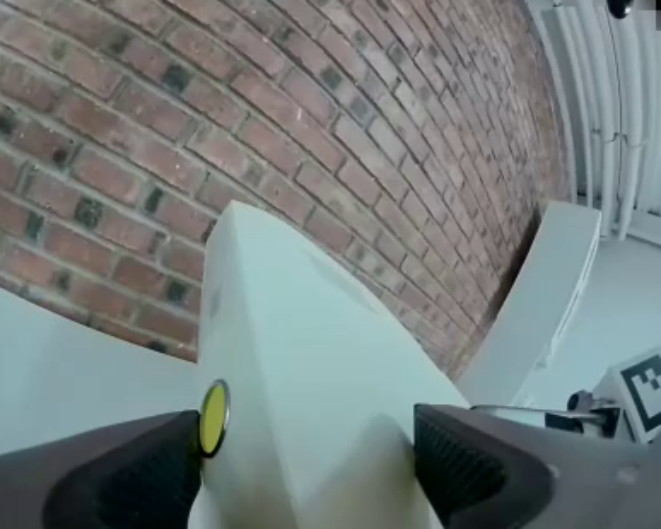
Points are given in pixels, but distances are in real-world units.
Report the point-to-point distance between the spot at (127, 400) and the spot at (470, 401).
approximately 1.198m
Estimate the camera's range to the spot at (470, 401).
approximately 0.953m
Find the distance between the spot at (463, 280) and the camera.
approximately 0.888m
Camera-to-spot at (508, 152) range?
approximately 0.838m
what depth is the spot at (395, 458) at
approximately 0.076m
Tell me the distance from the camera to the spot at (127, 400).
approximately 0.254m
dist the spot at (93, 270) to the spot at (508, 152)?
approximately 1.230m
From where the camera sits, does the spot at (93, 270) lie nearer than the spot at (521, 415)?
no
